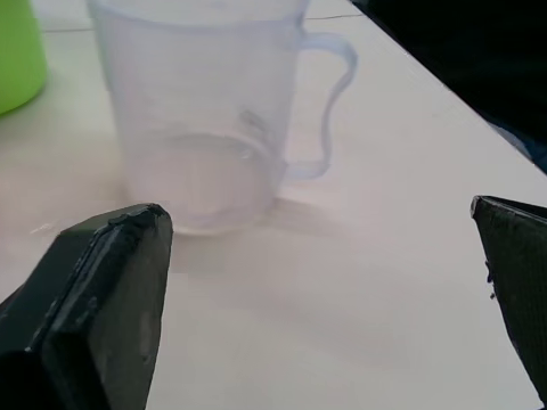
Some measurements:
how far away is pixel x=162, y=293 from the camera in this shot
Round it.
9 centimeters
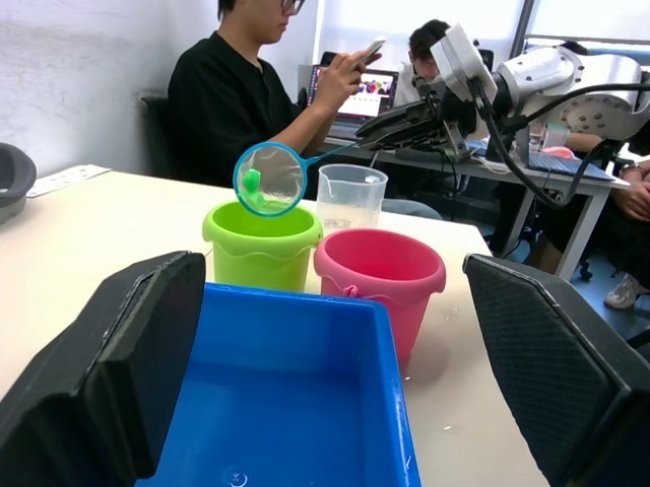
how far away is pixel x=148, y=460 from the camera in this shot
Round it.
7 centimeters
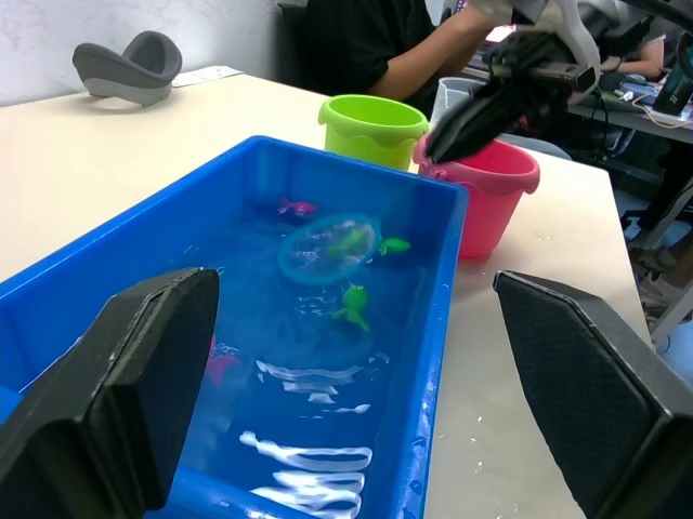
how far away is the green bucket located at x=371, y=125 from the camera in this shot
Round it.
37 centimeters
